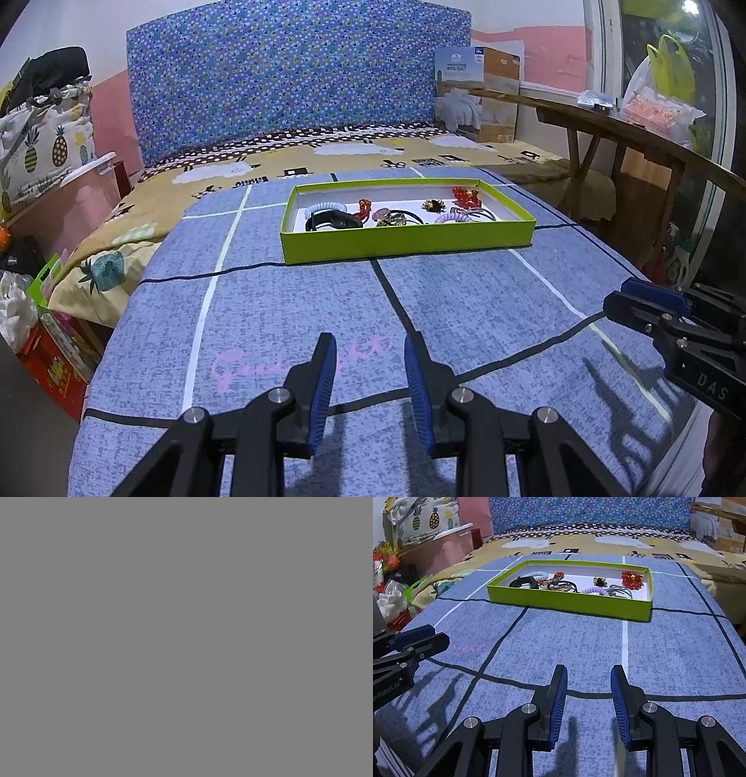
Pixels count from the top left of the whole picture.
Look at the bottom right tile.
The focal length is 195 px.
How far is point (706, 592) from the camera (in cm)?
35.3
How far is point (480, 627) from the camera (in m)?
0.265
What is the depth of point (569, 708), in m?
0.160
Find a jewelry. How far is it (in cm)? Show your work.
Location: (628, 579)
Edges: (621, 578), (642, 583)
Size in pixels = sqrt((642 - 621)^2 + (583 - 578)^2) = 22 px
Actual size: about 4.2 cm
Depth = focal length * actual size / size in pixels = 195 * 4.2 / 22 = 37.2 cm
